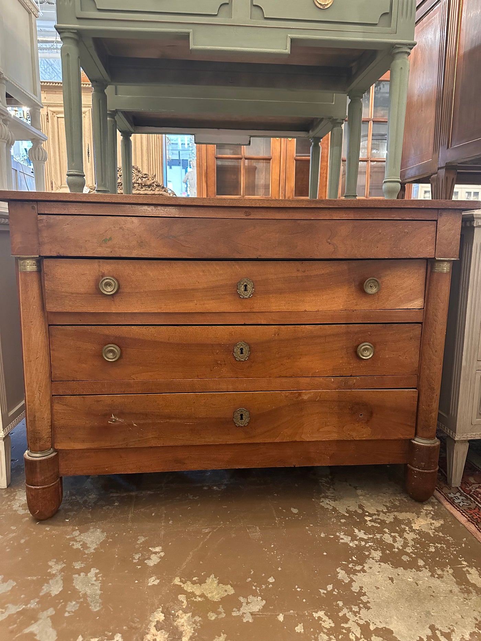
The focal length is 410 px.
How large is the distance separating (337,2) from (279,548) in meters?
1.57

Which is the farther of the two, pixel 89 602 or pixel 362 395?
pixel 362 395

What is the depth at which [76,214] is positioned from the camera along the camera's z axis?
1078 millimetres

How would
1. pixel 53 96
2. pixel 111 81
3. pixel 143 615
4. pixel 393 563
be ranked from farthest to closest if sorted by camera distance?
pixel 53 96
pixel 111 81
pixel 393 563
pixel 143 615

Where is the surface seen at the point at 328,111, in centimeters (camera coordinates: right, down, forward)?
(38, -91, 177)

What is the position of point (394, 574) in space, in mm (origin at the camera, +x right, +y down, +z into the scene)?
(392, 644, 1031)

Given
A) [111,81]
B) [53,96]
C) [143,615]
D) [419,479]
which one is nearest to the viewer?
[143,615]

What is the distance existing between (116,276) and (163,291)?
13 centimetres

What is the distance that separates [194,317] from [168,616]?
2.35 feet

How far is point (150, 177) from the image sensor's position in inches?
129

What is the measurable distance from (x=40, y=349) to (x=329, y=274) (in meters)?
0.85

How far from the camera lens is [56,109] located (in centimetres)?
408

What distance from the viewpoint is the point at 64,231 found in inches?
42.6

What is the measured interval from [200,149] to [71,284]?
2.59 metres

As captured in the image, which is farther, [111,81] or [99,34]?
[111,81]

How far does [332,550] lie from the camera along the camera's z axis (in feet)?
3.64

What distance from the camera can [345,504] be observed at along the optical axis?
51.9 inches

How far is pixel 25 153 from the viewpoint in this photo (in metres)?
5.84

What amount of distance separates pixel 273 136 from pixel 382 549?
186cm

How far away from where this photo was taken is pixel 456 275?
1.41m

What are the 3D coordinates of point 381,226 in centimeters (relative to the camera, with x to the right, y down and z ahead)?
(41, -27, 117)

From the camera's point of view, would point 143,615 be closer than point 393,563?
Yes

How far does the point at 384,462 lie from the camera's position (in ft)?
4.23
